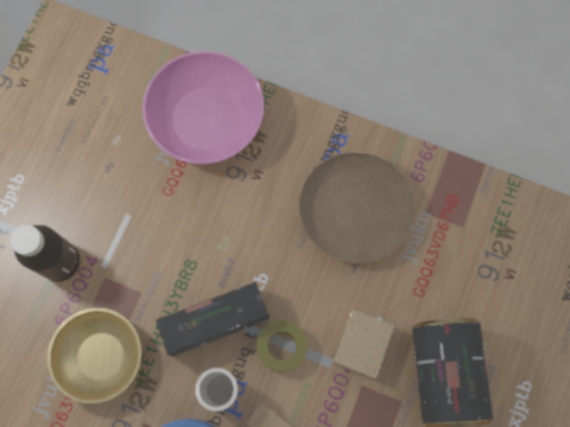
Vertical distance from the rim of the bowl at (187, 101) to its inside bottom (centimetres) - 3.8 centimeters
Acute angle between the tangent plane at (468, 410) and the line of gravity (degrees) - 84 deg
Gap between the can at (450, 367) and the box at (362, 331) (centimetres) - 1.9 centimeters
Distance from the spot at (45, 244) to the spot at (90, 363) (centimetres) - 15.5 centimeters
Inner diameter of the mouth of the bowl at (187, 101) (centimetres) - 13.8 centimeters
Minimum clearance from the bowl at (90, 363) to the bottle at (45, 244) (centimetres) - 4.8 centimeters
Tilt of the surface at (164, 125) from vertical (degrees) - 46 deg
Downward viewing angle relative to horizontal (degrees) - 75 deg
